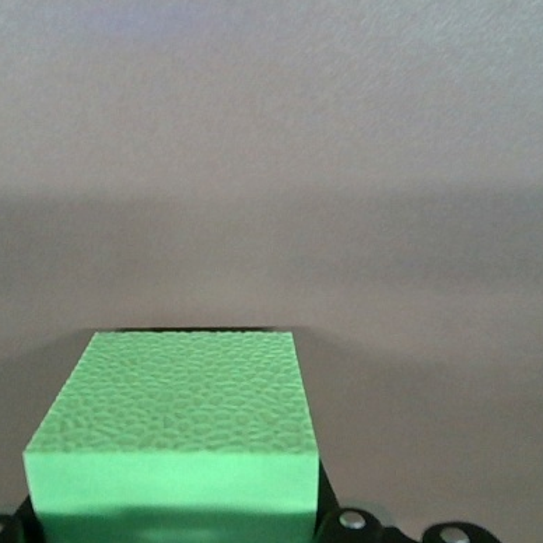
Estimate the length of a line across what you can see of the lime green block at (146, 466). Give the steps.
Actual span ≈ 5.9 cm
Endpoints: (25, 466), (318, 466)
Span in pixels = 318 - 25 = 293 px
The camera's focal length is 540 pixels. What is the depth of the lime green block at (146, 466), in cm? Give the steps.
Depth = focal length · actual span / span in pixels = 540 · 5.9 / 293 = 10.9 cm
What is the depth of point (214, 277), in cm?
17.1
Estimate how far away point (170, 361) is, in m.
0.146
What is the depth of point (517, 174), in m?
0.163
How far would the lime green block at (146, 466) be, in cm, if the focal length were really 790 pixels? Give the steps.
Depth = focal length · actual span / span in pixels = 790 · 5.9 / 293 = 15.9 cm
